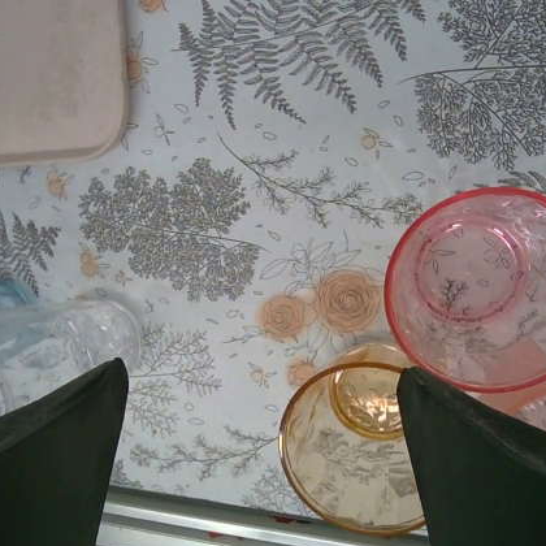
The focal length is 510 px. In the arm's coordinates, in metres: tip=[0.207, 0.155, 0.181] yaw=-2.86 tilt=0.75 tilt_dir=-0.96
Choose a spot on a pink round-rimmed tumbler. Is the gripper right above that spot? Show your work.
Pink round-rimmed tumbler: at (494, 289)
Spot straight below the gripper: (347, 297)
Error right in the picture: about 0.083 m
Error up in the picture: about 0.008 m
Picture right, in the arm's axes = (cos(yaw), sin(yaw)) = (cos(-2.86), sin(-2.86)) = (-0.961, -0.278)
Picture up, in the arm's axes = (-sin(yaw), cos(yaw)) = (0.278, -0.961)
Move = error right * picture right + error up * picture up = 0.083 * (-0.961, -0.278) + 0.008 * (0.278, -0.961) = (-0.078, -0.031) m
Target = tip + move = (0.207, 0.155) + (-0.078, -0.031) = (0.129, 0.124) m
Length of the move = sqrt((-0.078)^2 + (-0.031)^2) = 0.084 m
Lined up (within 0.02 m)? 0.084 >= 0.02, so no
